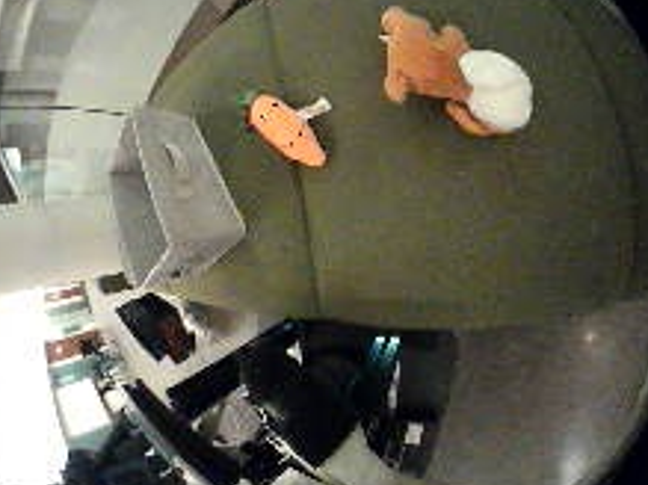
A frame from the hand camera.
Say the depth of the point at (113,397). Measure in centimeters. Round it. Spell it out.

two hundred ninety-two centimetres

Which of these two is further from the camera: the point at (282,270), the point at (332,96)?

the point at (282,270)

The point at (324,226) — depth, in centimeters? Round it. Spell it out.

thirty-five centimetres

